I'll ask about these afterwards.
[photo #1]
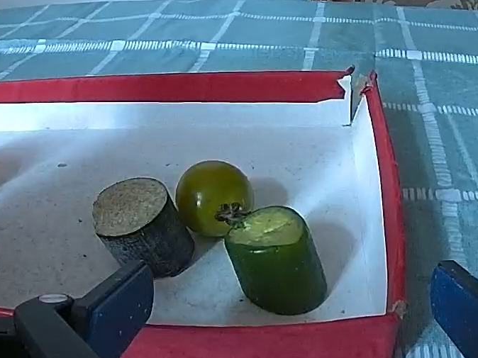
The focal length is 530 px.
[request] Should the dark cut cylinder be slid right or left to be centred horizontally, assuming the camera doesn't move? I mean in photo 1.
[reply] Right.
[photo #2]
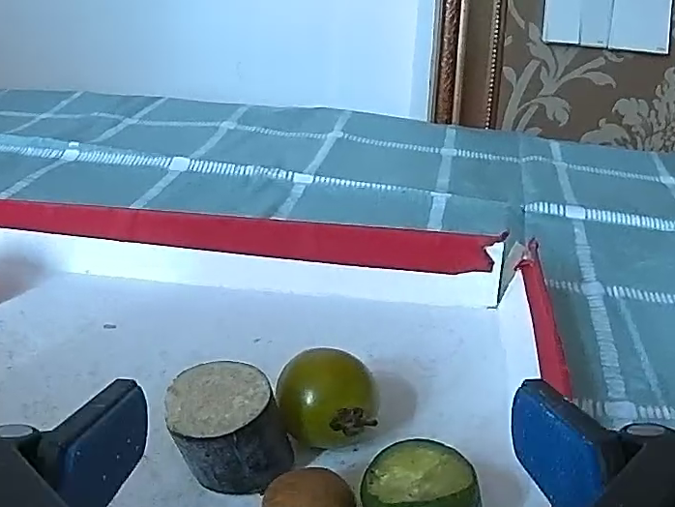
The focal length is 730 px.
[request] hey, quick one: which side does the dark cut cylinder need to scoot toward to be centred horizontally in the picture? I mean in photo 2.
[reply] Right.
